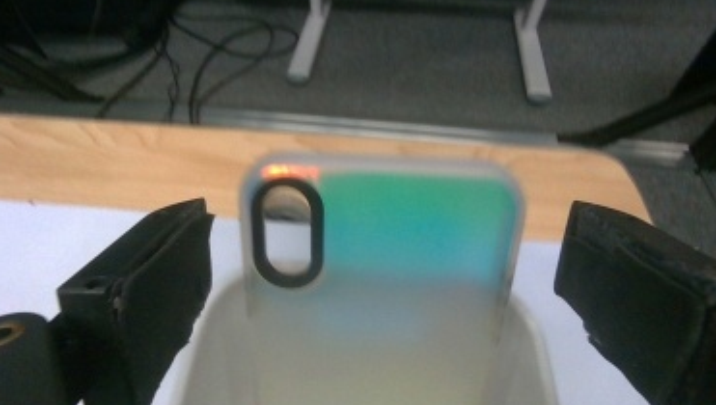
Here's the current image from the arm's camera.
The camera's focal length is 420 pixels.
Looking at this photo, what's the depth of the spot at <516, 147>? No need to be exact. 32 centimeters.
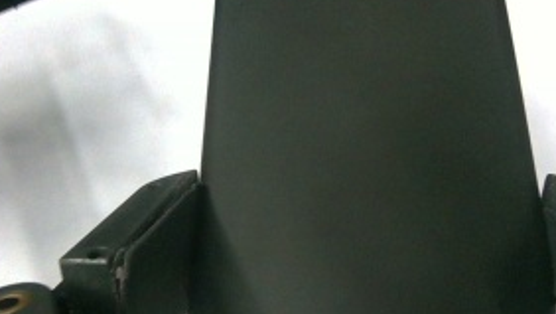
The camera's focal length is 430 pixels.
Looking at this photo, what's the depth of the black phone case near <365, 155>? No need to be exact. 9 centimeters.
